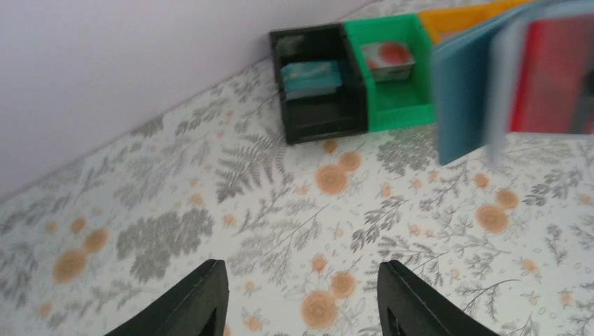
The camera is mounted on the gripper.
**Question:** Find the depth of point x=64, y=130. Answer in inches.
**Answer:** 16.5

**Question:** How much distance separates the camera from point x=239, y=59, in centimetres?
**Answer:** 52.2

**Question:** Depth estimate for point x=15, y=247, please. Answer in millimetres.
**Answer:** 402

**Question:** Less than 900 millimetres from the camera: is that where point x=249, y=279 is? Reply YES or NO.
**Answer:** YES

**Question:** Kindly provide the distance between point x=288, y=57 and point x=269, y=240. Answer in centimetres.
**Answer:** 30.1

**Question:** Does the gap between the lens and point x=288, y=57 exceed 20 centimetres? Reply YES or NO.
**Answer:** YES

